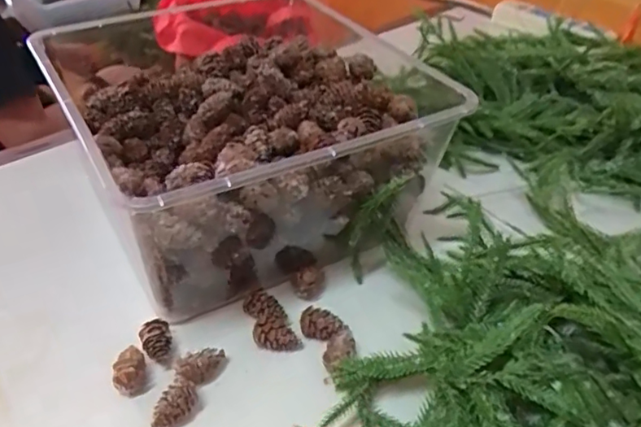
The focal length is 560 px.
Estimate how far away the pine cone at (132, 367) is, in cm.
39.5
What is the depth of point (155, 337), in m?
0.405
